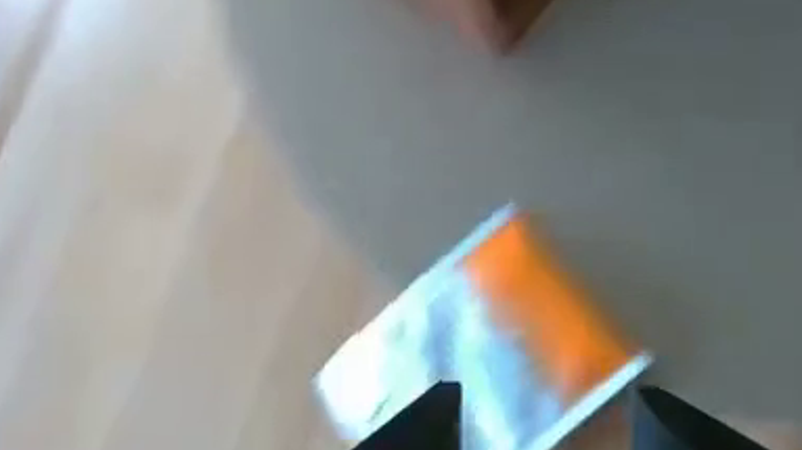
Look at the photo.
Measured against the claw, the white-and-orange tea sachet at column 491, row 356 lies left.
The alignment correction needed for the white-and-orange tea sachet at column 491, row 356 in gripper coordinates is 0.5 inches left and 1.1 inches down.
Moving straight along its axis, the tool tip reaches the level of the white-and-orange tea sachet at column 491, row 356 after 3.5 inches.
